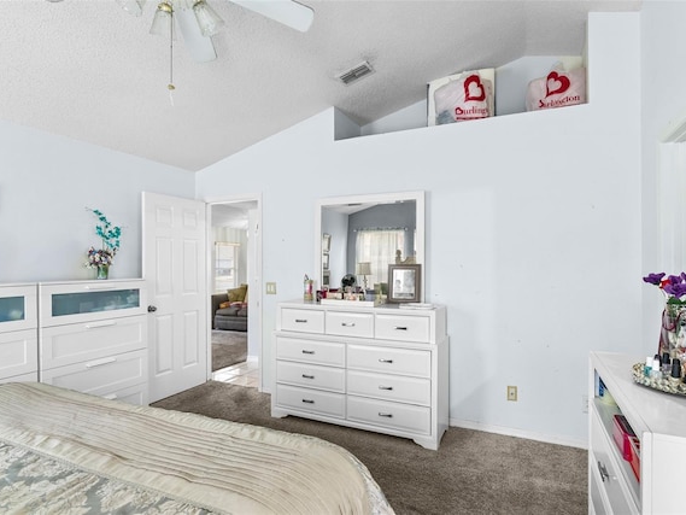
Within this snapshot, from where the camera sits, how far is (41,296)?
2594mm

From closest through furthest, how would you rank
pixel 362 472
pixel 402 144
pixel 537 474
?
pixel 362 472
pixel 537 474
pixel 402 144

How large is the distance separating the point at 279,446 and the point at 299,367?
5.74 ft

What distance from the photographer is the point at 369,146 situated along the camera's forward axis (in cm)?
321

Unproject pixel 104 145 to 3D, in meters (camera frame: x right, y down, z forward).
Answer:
(-2.01, -0.95, 3.26)

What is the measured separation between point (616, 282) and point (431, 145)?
1632 mm

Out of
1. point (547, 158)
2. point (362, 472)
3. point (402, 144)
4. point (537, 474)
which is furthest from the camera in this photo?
point (402, 144)

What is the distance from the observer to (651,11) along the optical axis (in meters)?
2.11

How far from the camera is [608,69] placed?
2.43m

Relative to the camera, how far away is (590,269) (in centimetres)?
247

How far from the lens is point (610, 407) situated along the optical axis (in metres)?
1.48

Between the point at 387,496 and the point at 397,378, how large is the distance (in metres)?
0.76

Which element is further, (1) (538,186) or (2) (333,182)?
(2) (333,182)

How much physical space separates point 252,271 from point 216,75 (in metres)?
2.72

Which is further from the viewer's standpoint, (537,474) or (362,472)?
(537,474)

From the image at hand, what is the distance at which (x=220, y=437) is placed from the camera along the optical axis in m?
1.35

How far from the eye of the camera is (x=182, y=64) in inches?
98.3

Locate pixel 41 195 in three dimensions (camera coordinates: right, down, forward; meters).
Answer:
(-2.24, -0.46, 2.90)

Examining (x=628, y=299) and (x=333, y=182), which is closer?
(x=628, y=299)

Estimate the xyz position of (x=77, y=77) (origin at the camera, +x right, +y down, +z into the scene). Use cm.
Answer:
(-166, -113, 243)

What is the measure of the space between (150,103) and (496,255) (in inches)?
110

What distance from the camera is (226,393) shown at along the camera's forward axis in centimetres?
369

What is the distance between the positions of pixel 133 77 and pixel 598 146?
123 inches
